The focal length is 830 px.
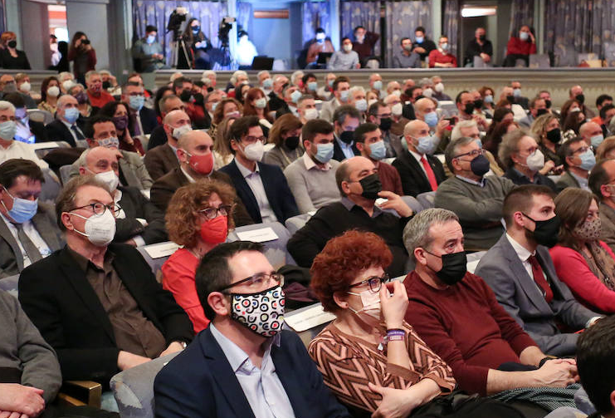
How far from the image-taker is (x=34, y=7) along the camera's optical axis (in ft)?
53.7

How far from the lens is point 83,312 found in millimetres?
3143

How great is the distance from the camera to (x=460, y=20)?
17.3 m

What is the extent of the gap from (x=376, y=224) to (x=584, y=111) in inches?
224

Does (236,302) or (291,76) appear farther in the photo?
(291,76)

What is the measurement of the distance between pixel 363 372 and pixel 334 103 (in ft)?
25.0

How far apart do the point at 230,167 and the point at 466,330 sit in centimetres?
259

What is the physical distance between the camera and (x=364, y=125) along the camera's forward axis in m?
6.03

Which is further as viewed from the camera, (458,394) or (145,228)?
(145,228)

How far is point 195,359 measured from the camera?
7.30ft

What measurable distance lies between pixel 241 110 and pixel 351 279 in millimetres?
5357

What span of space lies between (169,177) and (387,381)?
2733 mm

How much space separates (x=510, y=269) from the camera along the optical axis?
11.3 ft

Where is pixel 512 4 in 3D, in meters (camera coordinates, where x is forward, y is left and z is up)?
(16.94, -4.23, 4.21)

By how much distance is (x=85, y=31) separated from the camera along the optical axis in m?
17.0

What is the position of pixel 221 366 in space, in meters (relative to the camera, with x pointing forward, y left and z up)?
(2.24, 0.23, -0.42)

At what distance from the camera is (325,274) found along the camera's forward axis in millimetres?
2777

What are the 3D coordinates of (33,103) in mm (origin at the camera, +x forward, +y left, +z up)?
(10909, 3430, 1323)

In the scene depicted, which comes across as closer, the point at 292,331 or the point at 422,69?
the point at 292,331

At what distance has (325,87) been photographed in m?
14.6

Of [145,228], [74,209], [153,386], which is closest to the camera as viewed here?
[153,386]

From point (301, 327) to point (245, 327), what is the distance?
60 centimetres

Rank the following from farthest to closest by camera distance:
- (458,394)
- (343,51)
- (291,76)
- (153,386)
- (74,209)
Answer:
(343,51)
(291,76)
(74,209)
(458,394)
(153,386)
